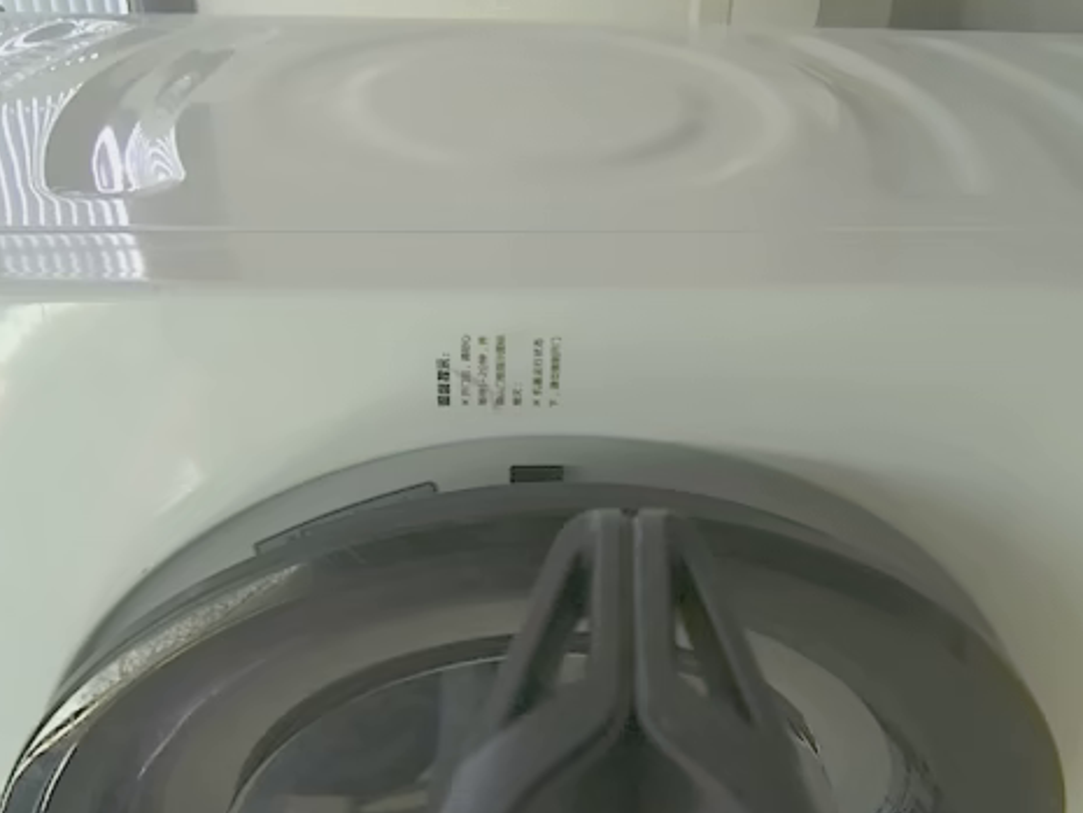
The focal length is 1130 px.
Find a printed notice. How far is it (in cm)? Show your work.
Location: (501, 364)
Endpoints: (434, 372), (562, 372)
Size in the image = 562 − 434 = 128 px
Physical size ≈ 4.5 cm
Depth = focal length × physical size / size in the image = 1130 × 4.5 / 128 = 39.7 cm
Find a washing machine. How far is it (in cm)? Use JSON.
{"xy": [129, 352], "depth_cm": 39.0}
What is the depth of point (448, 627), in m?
0.417
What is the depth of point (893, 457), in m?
0.434
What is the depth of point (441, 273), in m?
0.394
